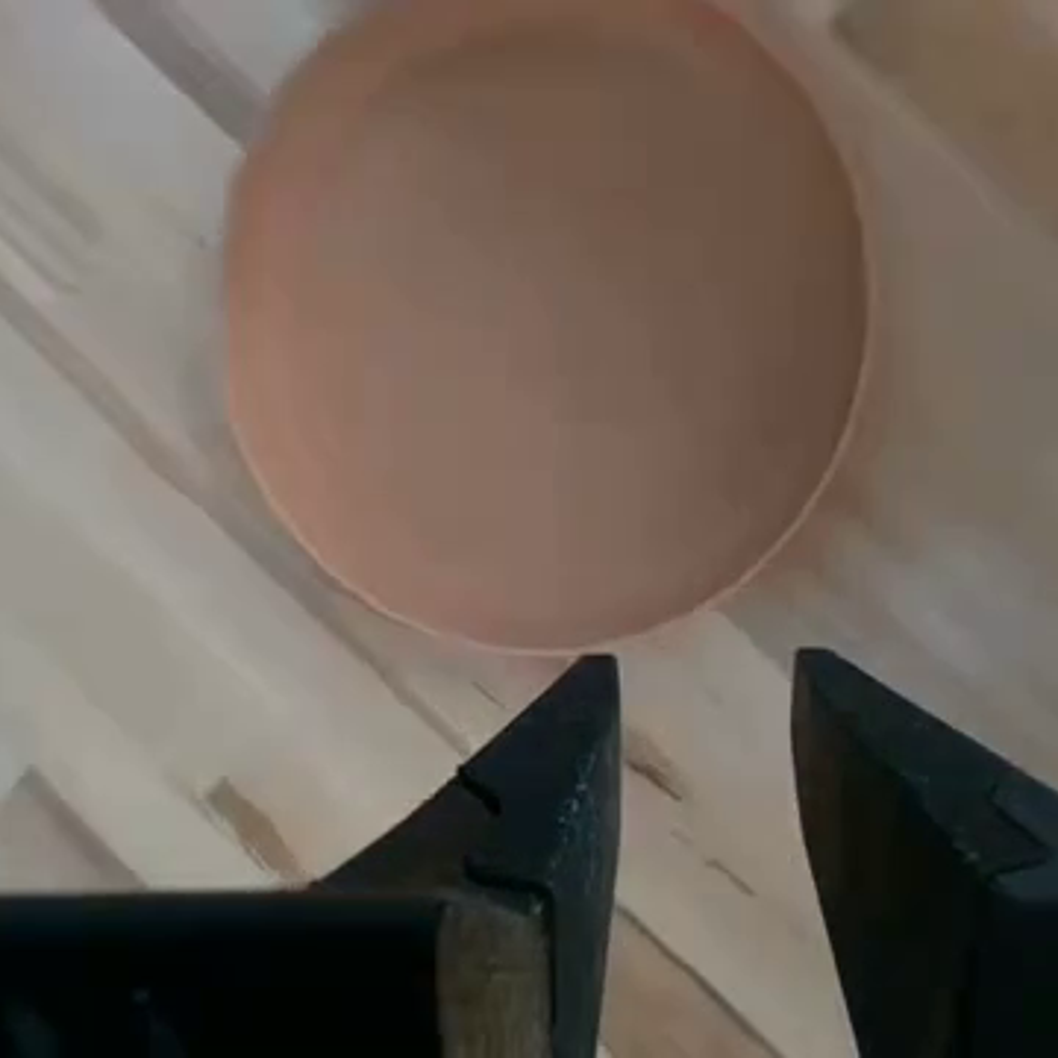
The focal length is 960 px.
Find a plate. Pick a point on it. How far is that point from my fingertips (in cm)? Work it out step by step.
Where the fingertips would meet: pixel (711, 691), depth ~ 10.9 cm
Plate: pixel (542, 310), depth ~ 27.4 cm
Ahead = object depth - fingertip depth = 27.4 - 10.9 = 16.5 cm
Right of the fingertips ~ -3.2 cm
Down from the fingertips ~ -8.1 cm
Distance = sqrt(ahead**2 + right**2 + down**2) = sqrt(16.5**2 + (-3.2)**2 + (-8.1)**2) = 18.7 cm
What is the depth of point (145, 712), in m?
0.328
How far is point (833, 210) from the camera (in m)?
0.252
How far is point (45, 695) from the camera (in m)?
0.336
